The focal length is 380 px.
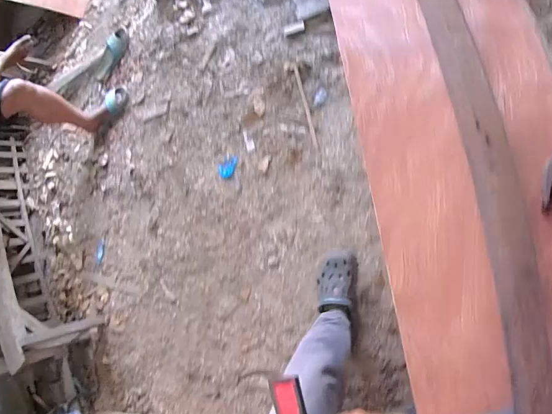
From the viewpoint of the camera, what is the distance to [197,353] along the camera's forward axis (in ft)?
4.514

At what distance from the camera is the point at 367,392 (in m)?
1.067

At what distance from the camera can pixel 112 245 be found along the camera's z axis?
5.352ft

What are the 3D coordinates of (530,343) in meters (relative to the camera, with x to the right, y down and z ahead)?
(0.276, 0.146, 0.331)

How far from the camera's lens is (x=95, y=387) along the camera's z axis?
164.7cm

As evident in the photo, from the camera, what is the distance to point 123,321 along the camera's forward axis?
1549 mm

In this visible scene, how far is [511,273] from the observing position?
355mm

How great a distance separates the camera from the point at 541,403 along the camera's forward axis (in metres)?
0.309

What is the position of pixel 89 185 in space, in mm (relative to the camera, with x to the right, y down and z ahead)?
(-943, -140, 1750)

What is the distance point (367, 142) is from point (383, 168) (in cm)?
3.8

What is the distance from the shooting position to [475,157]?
0.392 meters

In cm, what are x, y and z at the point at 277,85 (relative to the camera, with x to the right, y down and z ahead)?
(-1.0, -42.8, 130.0)

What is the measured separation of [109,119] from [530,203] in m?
1.761

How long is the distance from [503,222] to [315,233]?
0.847 m

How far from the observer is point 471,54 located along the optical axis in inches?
15.90
